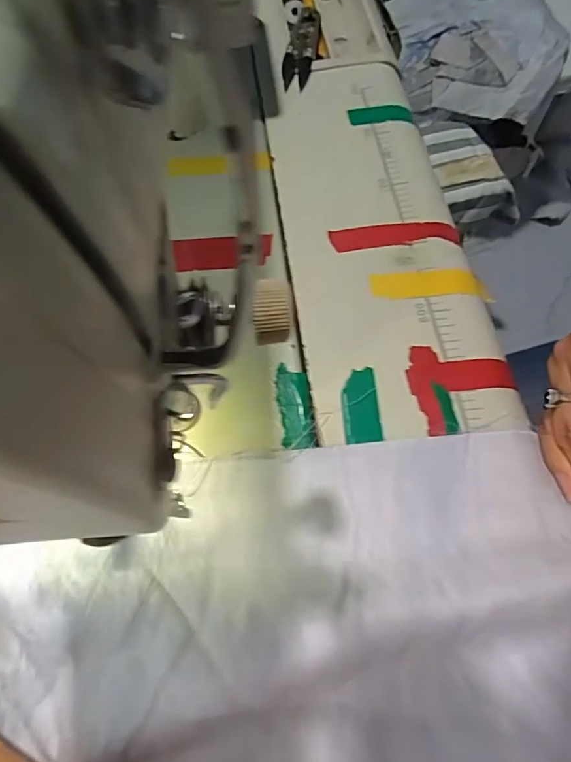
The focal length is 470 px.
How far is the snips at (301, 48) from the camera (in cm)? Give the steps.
Opposite edges: (307, 6), (288, 89)
Physical size ≈ 7.1 cm
Apparent size = √((307 − 288)² + (89 − 6)²) = 85 px
Distance = focal length × physical size ÷ apparent size = 470 × 7.1 ÷ 85 = 39.3 cm
